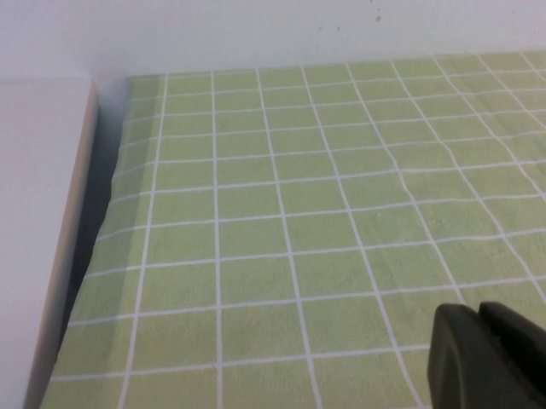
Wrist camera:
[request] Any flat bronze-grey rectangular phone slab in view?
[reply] No.
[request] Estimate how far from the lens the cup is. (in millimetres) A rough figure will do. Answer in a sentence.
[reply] I can't find the cup in this picture.
[request] Find the white flat-edged slab and give the pixel.
[reply] (x=43, y=213)
